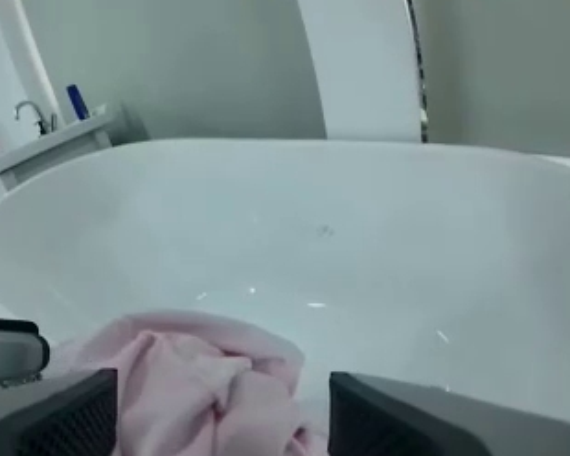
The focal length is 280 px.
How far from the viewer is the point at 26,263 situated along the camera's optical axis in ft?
1.623

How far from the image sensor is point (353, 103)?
595mm

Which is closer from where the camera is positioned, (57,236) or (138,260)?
(57,236)

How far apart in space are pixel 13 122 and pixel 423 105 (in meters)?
2.337

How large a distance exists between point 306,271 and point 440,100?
21.36 inches

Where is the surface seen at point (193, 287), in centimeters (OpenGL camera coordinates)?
(-27.8, -18.8, -81.8)

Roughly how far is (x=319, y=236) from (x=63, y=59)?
155.3cm

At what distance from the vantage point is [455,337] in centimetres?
58.0

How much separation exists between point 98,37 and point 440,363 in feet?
5.316

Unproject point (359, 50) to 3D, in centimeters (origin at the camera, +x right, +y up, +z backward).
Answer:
(16.6, 36.0, -53.1)

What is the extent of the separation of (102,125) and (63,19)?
710mm

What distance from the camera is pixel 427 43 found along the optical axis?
582 millimetres

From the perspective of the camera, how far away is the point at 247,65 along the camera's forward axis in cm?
77.3

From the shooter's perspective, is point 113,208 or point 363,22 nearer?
point 363,22

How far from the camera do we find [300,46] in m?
0.692

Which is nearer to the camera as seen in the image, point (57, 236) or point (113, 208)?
point (57, 236)

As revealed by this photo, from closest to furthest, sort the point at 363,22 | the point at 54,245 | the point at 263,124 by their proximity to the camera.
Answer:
1. the point at 363,22
2. the point at 54,245
3. the point at 263,124

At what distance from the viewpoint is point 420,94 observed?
0.552 m

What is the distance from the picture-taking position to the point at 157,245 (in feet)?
2.654

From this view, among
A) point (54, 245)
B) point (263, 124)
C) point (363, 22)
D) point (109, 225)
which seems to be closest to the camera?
point (363, 22)

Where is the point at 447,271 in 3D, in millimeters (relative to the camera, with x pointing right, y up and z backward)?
(358, -90, -592)

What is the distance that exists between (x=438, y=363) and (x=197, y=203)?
0.736 metres

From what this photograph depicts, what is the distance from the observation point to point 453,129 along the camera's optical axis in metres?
0.663
